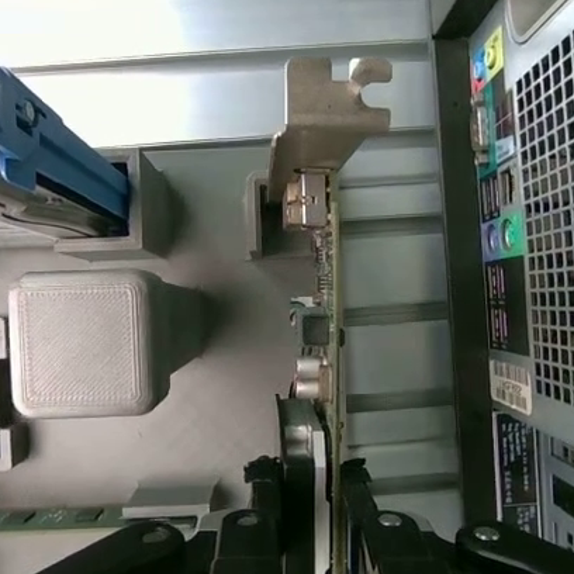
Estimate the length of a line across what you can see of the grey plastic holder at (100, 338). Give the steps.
Actual span ≈ 2.8 cm
Edges: (104, 270), (108, 415)
Span in the image = √((108 - 104)² + (415 - 270)²) = 145 px
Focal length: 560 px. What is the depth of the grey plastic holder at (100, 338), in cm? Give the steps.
Depth = focal length × actual span / span in the image = 560 × 2.8 / 145 = 10.8 cm
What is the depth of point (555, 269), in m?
0.18
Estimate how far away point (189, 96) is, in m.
0.25
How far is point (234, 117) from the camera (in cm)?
25.1
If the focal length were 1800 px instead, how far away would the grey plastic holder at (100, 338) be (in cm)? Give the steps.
Depth = focal length × actual span / span in the image = 1800 × 2.8 / 145 = 34.8 cm
